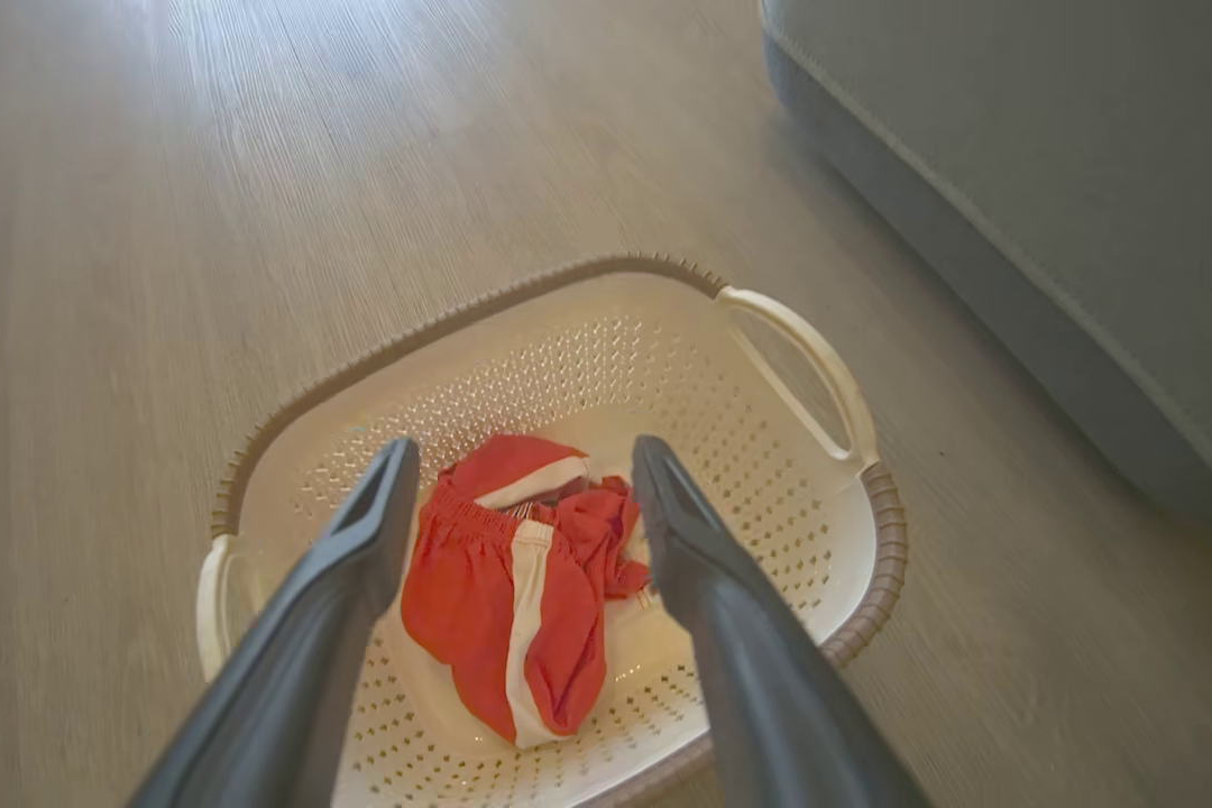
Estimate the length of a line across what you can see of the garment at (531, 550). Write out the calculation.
Physical size ≈ 16.6 cm
Opposite edges: (465, 706), (574, 450)
Size in the image = √((574 − 465)² + (706 − 450)²) = 278 px
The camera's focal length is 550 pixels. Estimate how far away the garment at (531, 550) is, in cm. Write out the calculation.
Distance = focal length × physical size ÷ size in the image = 550 × 16.6 ÷ 278 = 32.8 cm
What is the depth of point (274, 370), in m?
0.478
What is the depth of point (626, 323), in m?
0.345
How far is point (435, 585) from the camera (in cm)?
32.5
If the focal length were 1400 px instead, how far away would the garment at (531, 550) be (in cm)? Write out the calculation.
Distance = focal length × physical size ÷ size in the image = 1400 × 16.6 ÷ 278 = 83.6 cm
